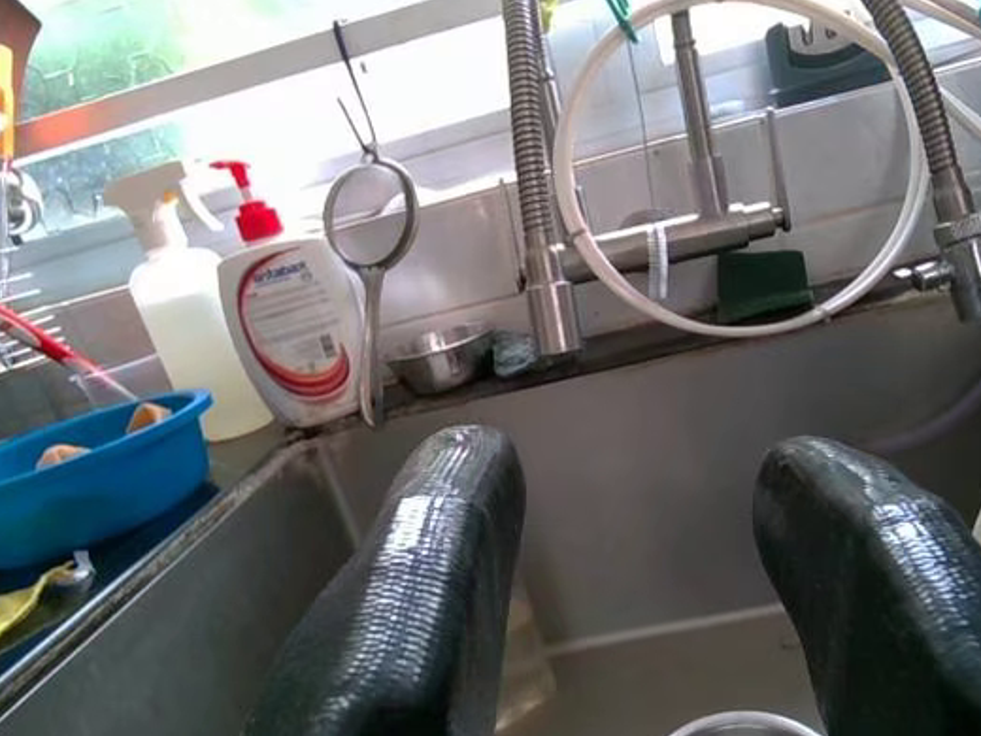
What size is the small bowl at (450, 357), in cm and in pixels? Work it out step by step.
Actual size ≈ 6.9 cm
Edge pixels: (395, 373), (489, 346)
Size in the image = √((489 - 395)² + (373 - 346)²) = 98 px
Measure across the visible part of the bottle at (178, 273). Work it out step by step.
Actual size ≈ 19.6 cm
Edge pixels: (150, 170), (225, 439)
Size in the image = √((225 - 150)² + (439 - 170)²) = 279 px
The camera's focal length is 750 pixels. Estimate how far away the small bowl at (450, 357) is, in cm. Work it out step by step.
Depth = focal length · actual size / size in the image = 750 · 6.9 / 98 = 52.8 cm
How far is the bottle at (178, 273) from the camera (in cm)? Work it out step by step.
Depth = focal length · actual size / size in the image = 750 · 19.6 / 279 = 52.7 cm
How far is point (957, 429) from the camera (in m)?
0.51
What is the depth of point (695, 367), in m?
0.51
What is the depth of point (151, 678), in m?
0.35
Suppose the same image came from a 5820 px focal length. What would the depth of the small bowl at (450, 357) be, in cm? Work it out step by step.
Depth = focal length · actual size / size in the image = 5820 · 6.9 / 98 = 409.8 cm
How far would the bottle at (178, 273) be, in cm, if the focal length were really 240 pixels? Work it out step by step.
Depth = focal length · actual size / size in the image = 240 · 19.6 / 279 = 16.9 cm
